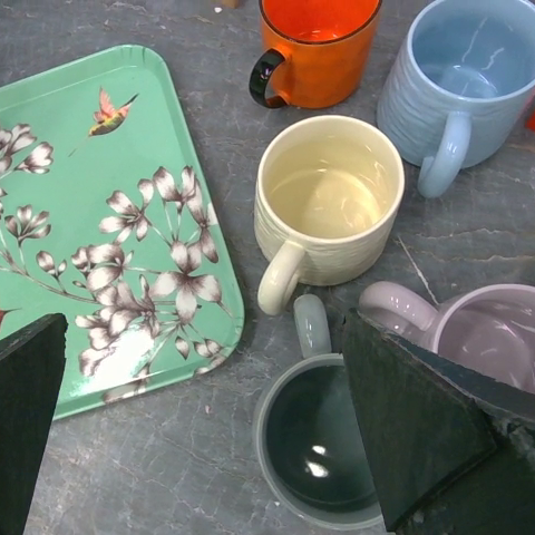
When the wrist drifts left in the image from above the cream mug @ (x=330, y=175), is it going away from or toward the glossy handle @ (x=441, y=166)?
Away from.
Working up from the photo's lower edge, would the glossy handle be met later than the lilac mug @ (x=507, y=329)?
Yes.
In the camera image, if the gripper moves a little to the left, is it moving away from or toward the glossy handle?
Away from.
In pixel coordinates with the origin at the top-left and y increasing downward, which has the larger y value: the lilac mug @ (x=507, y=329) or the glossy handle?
The lilac mug.
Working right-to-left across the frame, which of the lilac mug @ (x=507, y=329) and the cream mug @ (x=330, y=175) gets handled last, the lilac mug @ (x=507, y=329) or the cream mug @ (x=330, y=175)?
The cream mug.
